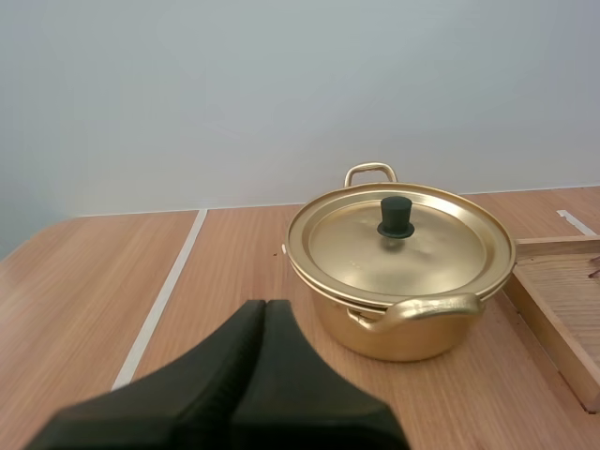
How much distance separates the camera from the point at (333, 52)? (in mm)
It's roughly 401 millimetres from the lens.
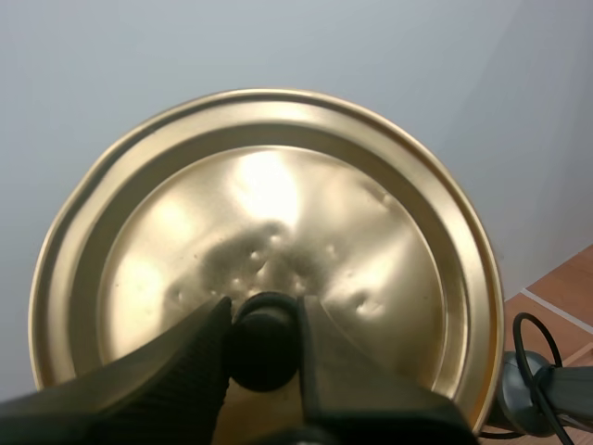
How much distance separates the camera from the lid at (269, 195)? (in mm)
It's roughly 151 millimetres from the lens.
